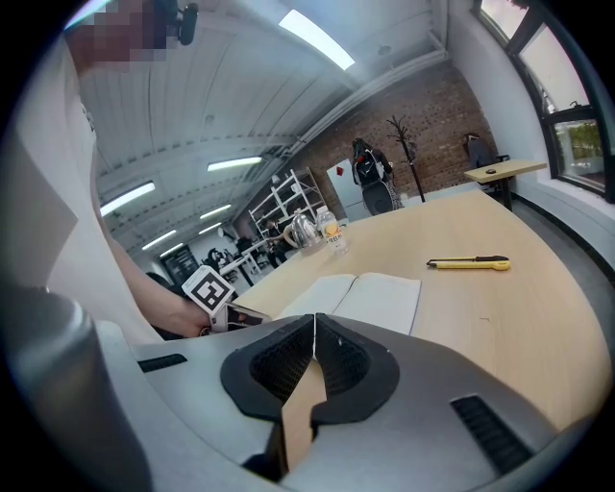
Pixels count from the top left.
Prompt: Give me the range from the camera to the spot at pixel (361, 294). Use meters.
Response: I'd estimate 0.277 m.

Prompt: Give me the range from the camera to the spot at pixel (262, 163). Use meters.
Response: I'd estimate 3.451 m.

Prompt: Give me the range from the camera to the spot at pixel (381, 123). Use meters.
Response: I'd estimate 2.103 m.

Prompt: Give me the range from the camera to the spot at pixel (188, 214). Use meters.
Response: I'd estimate 3.699 m.

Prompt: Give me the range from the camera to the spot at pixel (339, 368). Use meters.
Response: I'd estimate 0.073 m.

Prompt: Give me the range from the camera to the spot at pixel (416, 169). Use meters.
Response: I'd estimate 2.156 m.

